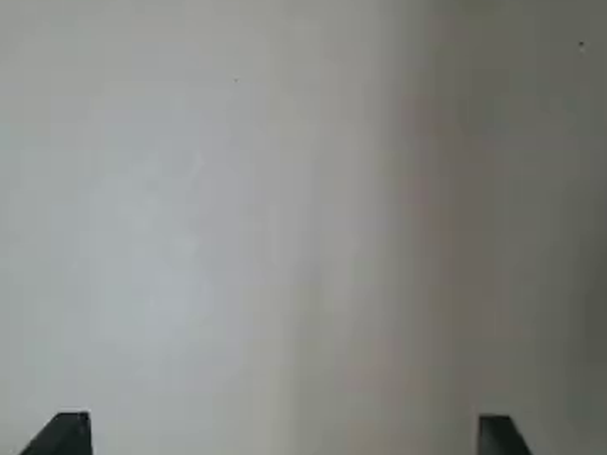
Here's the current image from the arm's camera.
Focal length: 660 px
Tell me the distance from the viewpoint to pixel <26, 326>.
24.6 in.

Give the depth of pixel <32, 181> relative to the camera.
23.5 in.

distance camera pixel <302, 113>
22.8 in.

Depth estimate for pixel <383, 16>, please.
22.0 in.

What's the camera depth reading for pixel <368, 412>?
25.0 in.

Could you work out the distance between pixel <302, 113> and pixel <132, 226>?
7.3 in.

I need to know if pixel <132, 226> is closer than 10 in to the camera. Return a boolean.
False

